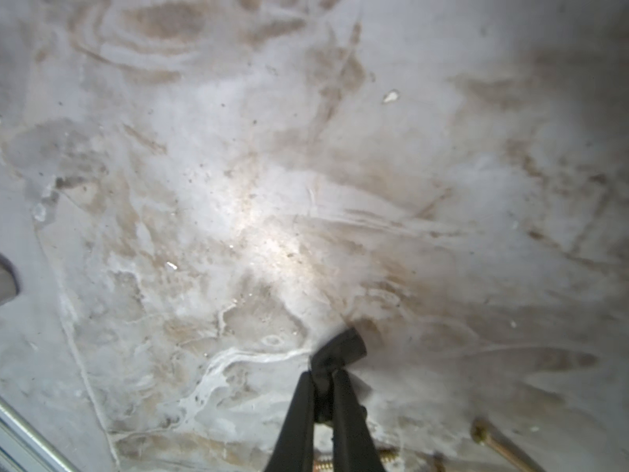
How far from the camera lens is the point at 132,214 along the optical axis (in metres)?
0.109

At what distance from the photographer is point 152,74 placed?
9.0 centimetres

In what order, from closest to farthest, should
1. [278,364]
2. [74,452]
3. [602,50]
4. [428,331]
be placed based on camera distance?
1. [602,50]
2. [428,331]
3. [278,364]
4. [74,452]

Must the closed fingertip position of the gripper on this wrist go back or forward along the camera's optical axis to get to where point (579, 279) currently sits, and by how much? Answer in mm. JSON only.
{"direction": "back", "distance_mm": 20}

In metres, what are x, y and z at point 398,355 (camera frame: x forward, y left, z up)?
(0.096, -0.031, -0.041)

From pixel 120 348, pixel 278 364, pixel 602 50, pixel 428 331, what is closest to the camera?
pixel 602 50

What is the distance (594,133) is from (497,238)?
0.108ft

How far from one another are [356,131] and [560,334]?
86mm

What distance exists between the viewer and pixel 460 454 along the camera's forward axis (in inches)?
3.96

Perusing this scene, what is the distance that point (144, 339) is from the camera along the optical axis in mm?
127

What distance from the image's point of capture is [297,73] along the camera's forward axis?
79mm

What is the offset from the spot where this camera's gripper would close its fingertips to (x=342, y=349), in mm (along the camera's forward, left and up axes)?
(3, -8, 11)

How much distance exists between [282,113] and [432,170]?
0.159ft

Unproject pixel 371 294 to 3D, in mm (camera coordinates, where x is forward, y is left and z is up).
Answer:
(92, -20, -19)

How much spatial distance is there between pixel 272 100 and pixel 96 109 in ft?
0.225

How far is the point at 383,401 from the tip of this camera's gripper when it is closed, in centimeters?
2.8

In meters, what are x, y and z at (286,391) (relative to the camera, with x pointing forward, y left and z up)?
(0.114, 0.012, -0.062)

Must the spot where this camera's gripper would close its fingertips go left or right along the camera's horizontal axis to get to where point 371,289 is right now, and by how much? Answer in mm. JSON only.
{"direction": "right", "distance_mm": 17}

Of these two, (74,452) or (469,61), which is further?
(74,452)

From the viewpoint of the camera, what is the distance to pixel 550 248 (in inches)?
2.91

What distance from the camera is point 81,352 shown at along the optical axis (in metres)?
0.141

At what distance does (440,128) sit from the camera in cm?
7.3

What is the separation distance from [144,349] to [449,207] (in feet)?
0.468

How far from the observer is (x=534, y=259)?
0.249 feet

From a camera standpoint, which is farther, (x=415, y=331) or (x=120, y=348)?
(x=120, y=348)

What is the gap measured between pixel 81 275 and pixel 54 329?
4.2 centimetres

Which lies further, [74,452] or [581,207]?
[74,452]
